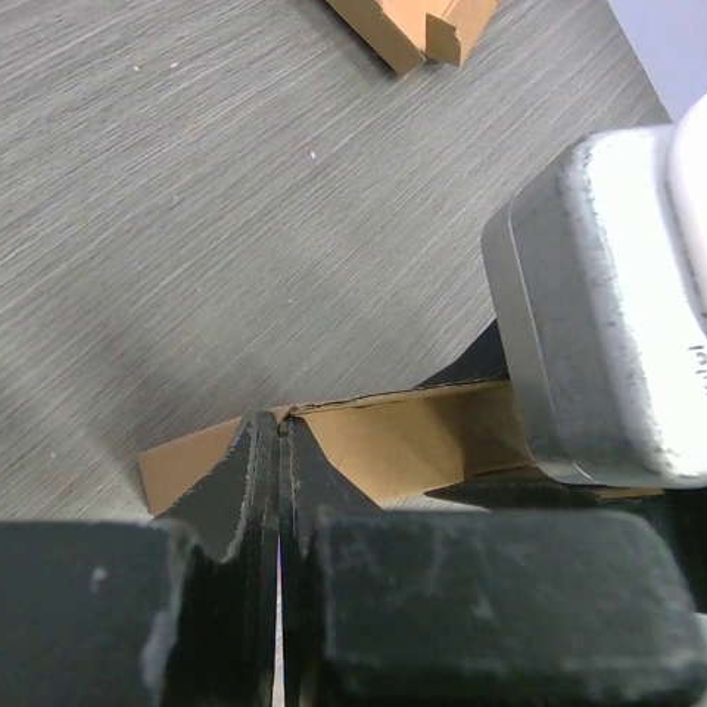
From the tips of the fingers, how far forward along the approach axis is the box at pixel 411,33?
31.7 centimetres
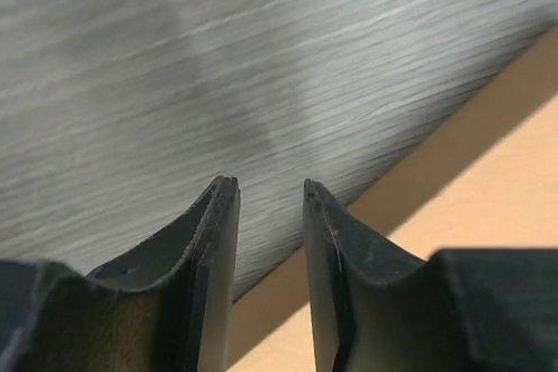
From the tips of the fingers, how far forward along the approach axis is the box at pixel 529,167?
0.8 centimetres
